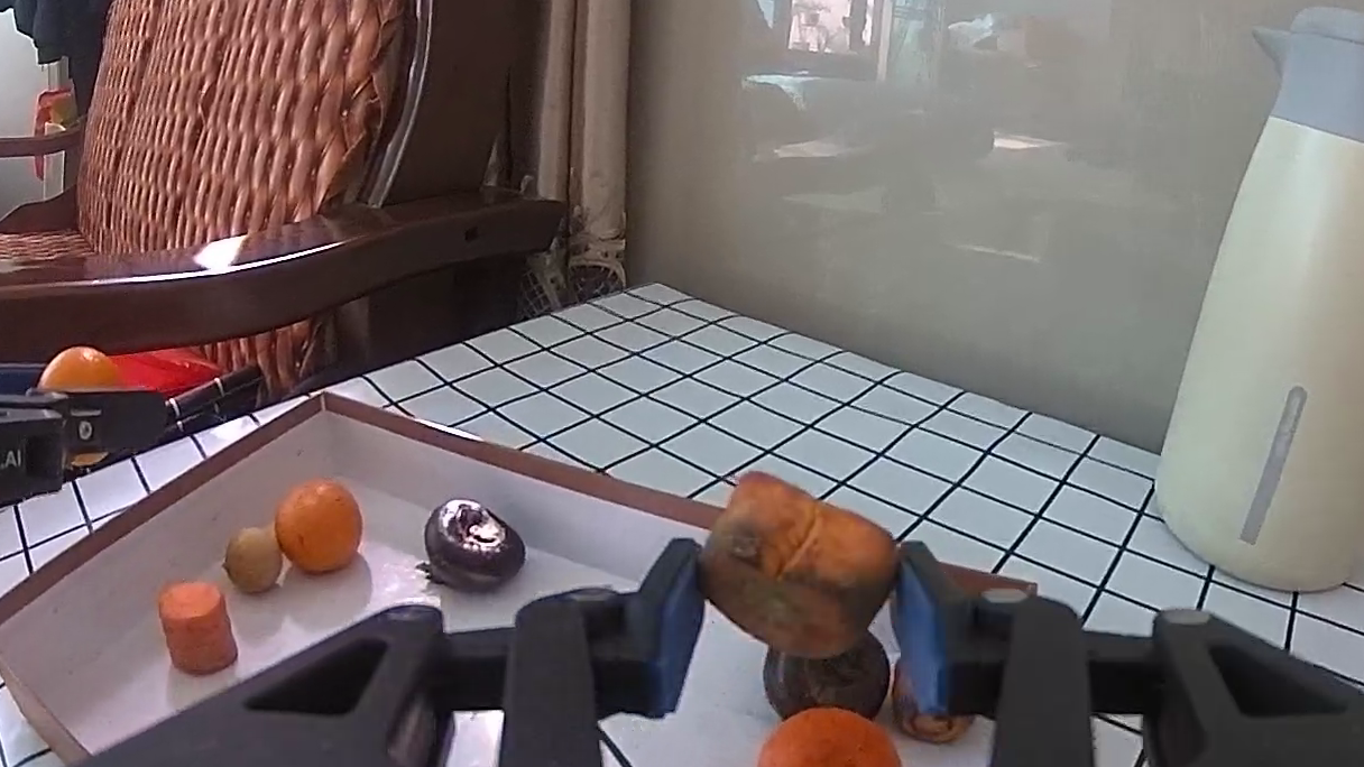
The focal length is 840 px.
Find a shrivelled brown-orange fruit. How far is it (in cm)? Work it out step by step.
Position in the image: (798, 570)
Edge pixels: (713, 530), (875, 612)
Span in pixels = sqrt((875 - 713)**2 + (612 - 530)**2) = 182 px
Physical span ~ 2.9 cm
Distance from the camera = focal length * physical span / span in pixels = 840 * 2.9 / 182 = 13.4 cm
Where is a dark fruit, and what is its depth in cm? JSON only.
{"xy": [473, 550], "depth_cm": 30.0}
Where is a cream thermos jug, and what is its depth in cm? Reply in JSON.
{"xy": [1321, 332], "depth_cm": 31.1}
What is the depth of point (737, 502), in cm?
13.4
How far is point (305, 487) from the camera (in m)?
0.299
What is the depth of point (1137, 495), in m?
0.431
